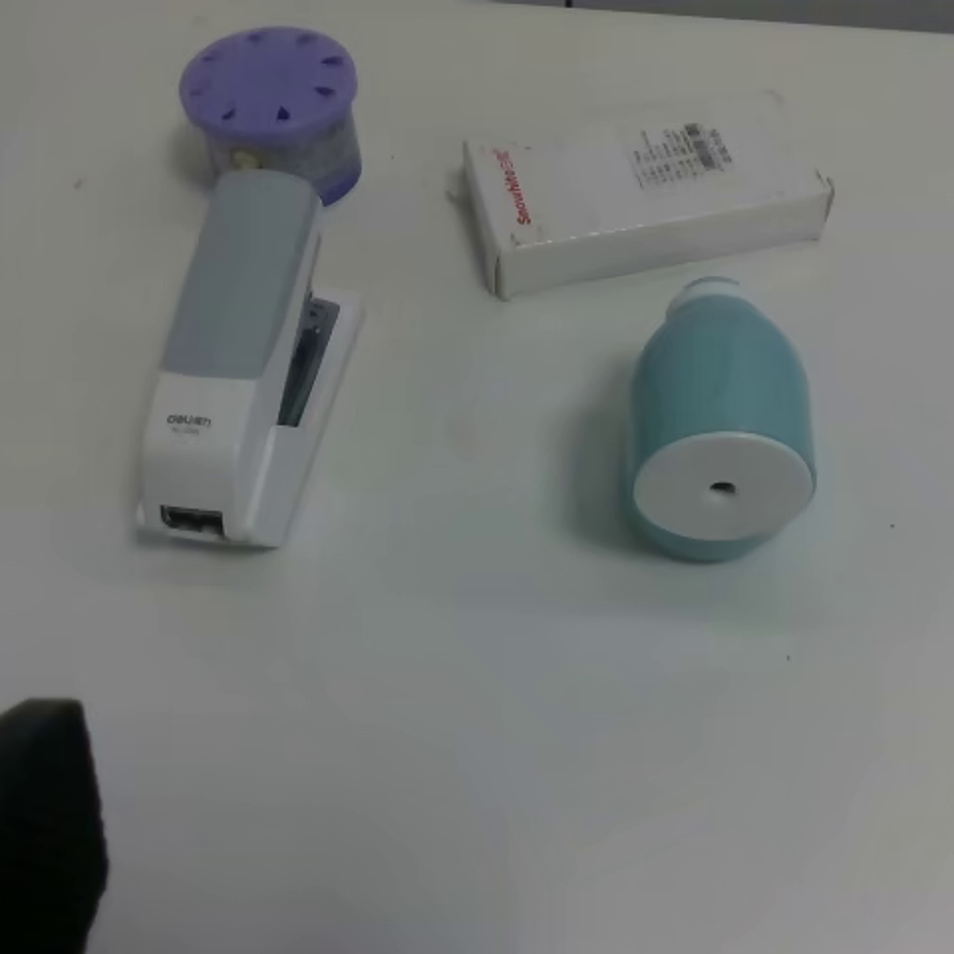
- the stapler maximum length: 13.5 centimeters
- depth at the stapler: 41.7 centimeters
